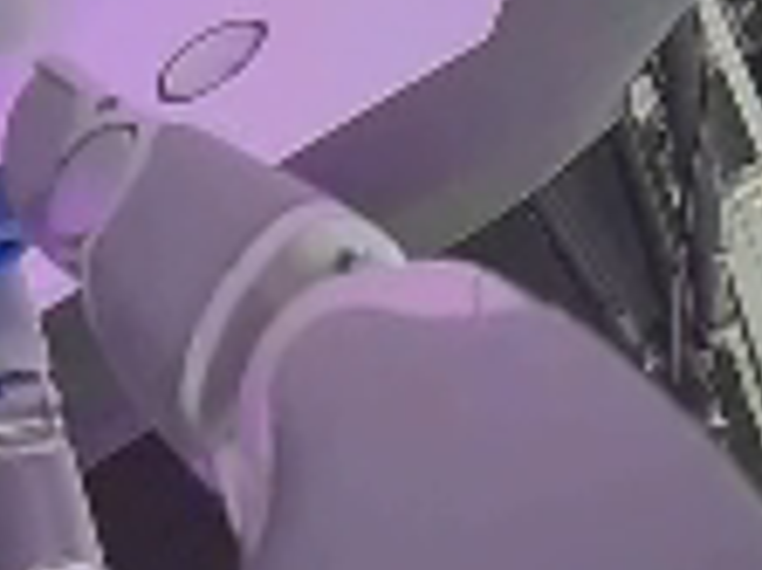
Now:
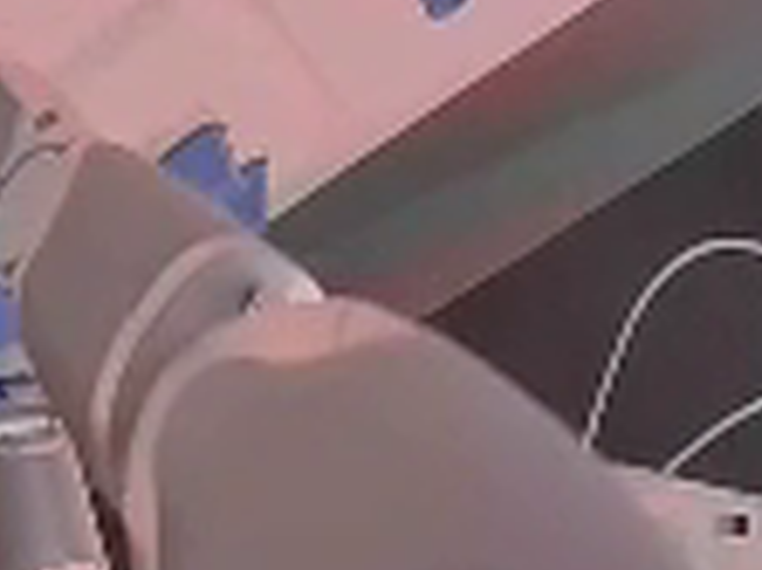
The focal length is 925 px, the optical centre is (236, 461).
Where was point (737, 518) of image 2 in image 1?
out of view
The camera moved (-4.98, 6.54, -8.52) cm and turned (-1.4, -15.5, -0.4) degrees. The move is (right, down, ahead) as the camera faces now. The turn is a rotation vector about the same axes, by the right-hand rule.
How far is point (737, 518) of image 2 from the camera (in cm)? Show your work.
Match in image 1: out of view, so can't triangulate
Estimated depth: about 38.0 cm
